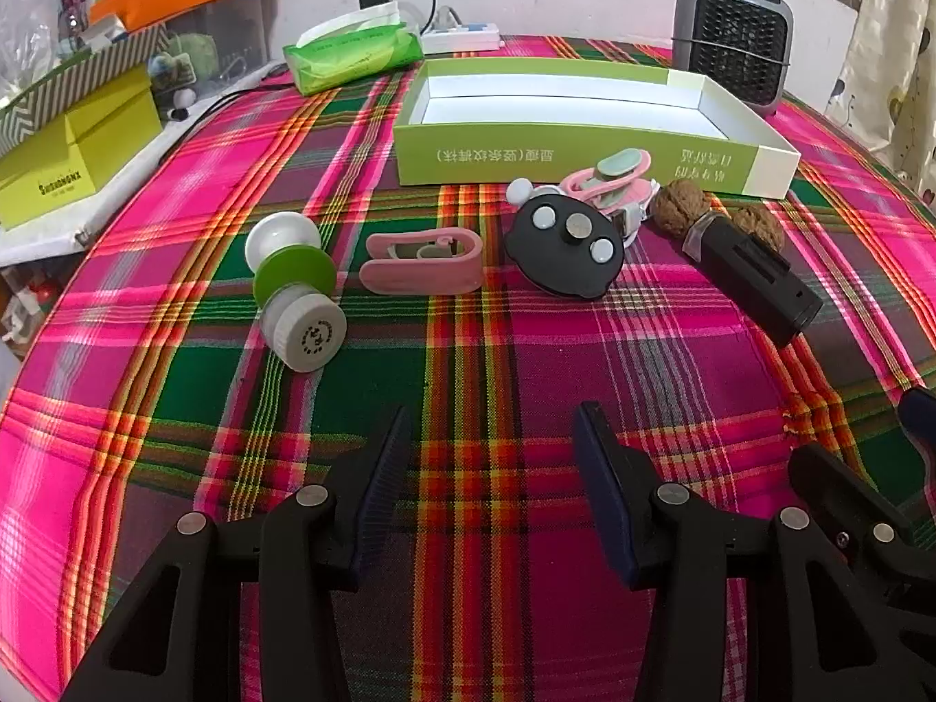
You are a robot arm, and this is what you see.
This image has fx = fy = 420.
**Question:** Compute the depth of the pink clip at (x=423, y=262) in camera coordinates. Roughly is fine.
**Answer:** Its depth is about 15 centimetres.

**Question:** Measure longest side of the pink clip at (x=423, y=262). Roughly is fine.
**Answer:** It comes to about 4 centimetres.

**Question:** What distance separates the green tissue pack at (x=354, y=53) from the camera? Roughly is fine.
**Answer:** The camera is 36 centimetres from the green tissue pack at (x=354, y=53).

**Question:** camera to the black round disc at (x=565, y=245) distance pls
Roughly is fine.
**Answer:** 16 centimetres from the camera.

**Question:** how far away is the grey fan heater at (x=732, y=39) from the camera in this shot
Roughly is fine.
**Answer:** That's 28 centimetres.

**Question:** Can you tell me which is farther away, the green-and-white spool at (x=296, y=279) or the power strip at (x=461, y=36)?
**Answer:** The power strip is farther.

